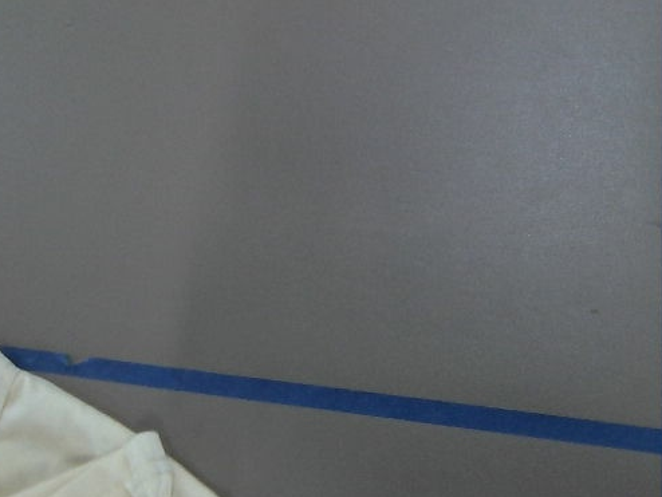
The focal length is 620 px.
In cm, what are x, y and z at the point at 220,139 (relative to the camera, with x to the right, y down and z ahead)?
(-5.6, -5.5, 32.1)

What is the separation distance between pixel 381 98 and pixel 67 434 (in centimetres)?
21.6

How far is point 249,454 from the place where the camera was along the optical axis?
0.869 feet

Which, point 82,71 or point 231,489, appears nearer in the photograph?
point 231,489

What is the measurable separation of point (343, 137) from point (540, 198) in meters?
0.100

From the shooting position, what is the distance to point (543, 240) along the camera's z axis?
0.278m

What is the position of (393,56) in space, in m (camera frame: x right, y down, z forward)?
(0.032, -0.099, 0.324)

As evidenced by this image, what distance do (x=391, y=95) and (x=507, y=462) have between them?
18.4cm

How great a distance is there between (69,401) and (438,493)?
168mm

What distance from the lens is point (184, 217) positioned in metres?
0.309

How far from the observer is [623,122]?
29.2 cm

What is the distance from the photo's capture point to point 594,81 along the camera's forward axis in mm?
302

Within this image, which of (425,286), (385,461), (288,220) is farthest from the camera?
(288,220)

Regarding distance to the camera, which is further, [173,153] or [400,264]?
[173,153]

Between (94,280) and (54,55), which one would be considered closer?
(94,280)

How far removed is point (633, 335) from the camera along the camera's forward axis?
0.844 feet

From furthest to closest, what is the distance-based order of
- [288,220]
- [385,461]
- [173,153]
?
1. [173,153]
2. [288,220]
3. [385,461]

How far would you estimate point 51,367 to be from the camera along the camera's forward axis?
292 mm

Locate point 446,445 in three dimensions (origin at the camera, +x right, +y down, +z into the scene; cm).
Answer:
(4.8, 8.2, 25.4)

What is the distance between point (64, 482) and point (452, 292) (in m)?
0.189

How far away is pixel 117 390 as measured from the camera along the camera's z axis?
284mm

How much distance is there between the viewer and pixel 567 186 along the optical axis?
0.936ft

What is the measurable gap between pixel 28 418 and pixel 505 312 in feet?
0.717
